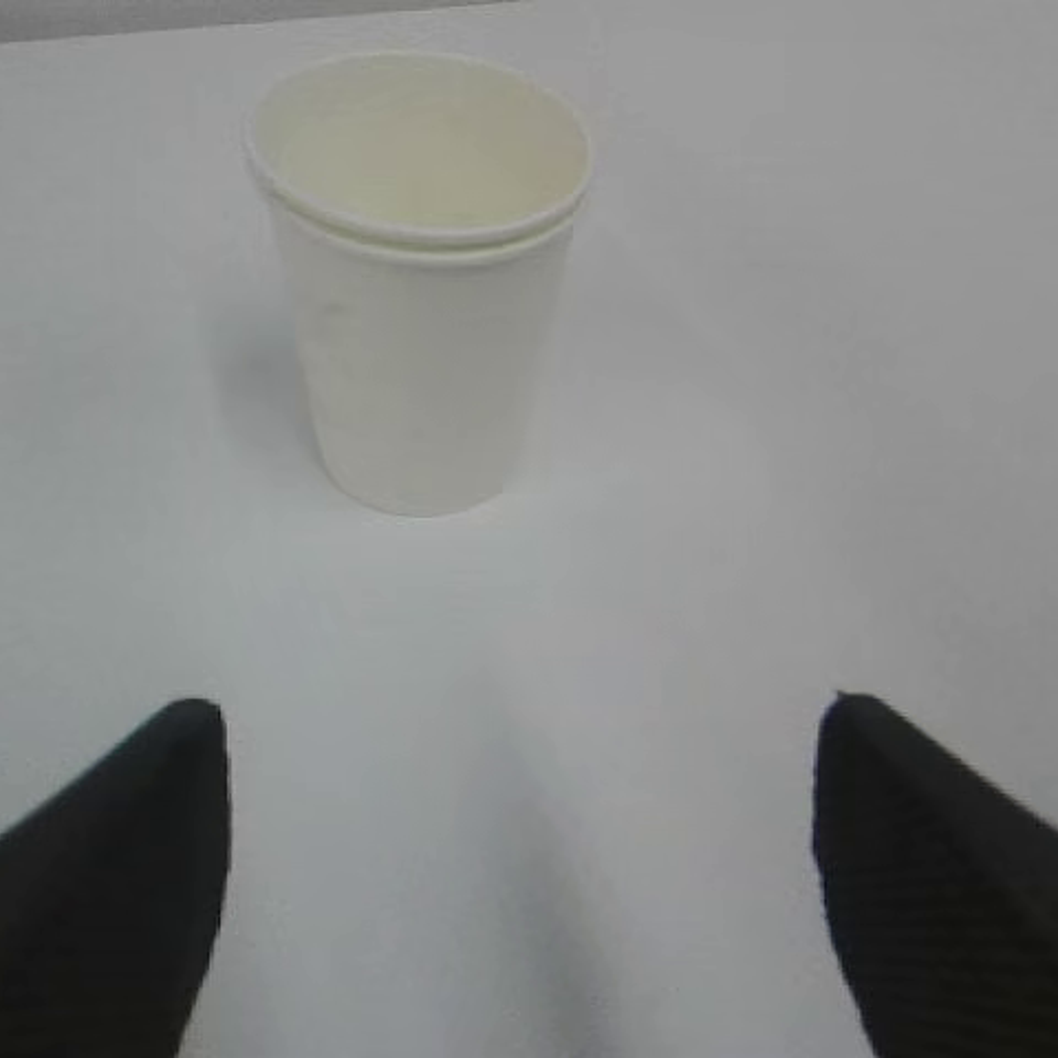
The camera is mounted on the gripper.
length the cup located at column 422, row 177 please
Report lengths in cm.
9.8
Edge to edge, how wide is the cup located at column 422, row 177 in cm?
5.6
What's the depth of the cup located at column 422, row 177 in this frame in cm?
23.9
